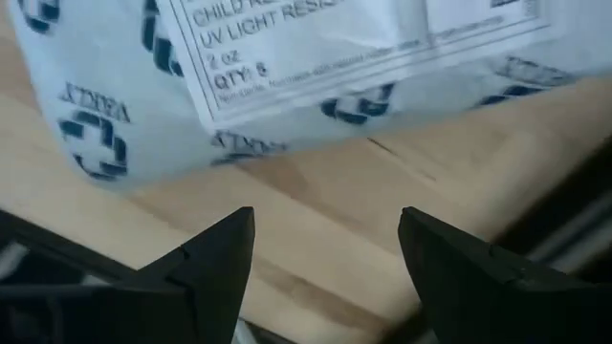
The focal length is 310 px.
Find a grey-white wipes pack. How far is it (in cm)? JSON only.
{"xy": [185, 85], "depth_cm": 9.0}
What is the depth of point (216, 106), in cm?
9.2
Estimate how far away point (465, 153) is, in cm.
15.1
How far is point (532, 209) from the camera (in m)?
0.161
